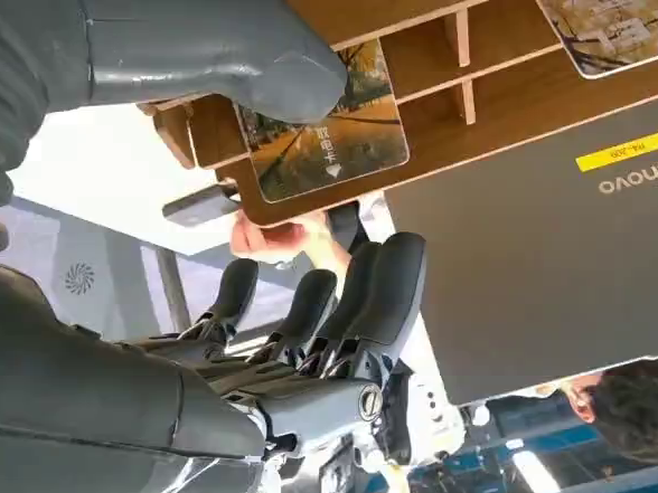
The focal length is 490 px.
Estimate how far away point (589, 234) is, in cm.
33.0
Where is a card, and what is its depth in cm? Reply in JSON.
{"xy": [308, 157], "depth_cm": 16.8}
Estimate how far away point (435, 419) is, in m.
1.89
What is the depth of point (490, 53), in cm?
16.0
